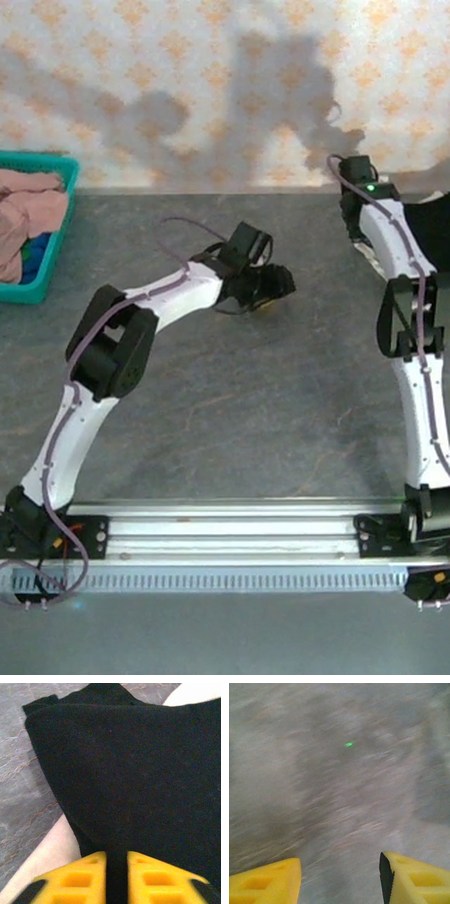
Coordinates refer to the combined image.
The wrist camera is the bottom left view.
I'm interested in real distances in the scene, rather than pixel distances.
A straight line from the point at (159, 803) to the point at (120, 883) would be 3 in long.
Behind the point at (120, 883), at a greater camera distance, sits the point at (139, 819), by 2 in.
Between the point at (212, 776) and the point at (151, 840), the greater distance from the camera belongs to the point at (212, 776).
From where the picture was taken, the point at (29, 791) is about 5 in away.
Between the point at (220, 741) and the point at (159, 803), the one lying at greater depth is the point at (220, 741).
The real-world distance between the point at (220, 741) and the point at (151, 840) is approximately 5 in.
